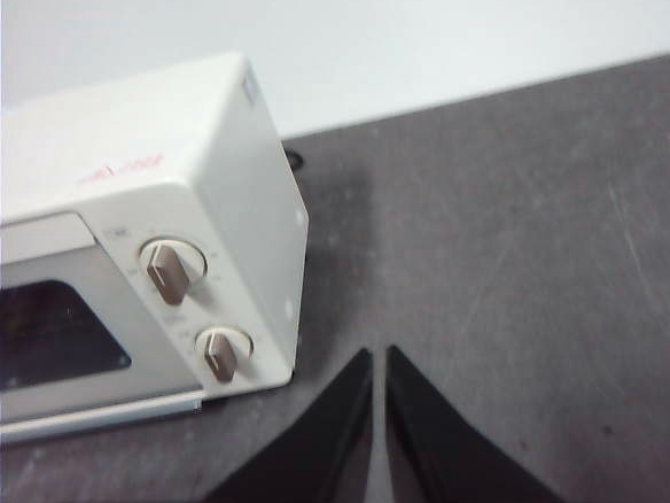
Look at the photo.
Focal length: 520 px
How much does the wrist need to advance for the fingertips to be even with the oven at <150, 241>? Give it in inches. Approximately 6.3 inches.
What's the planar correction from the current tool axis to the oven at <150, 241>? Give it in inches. 4.9 inches to the left, 1.3 inches down.
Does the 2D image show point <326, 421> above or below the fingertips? Below.
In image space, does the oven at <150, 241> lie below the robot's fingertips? No.
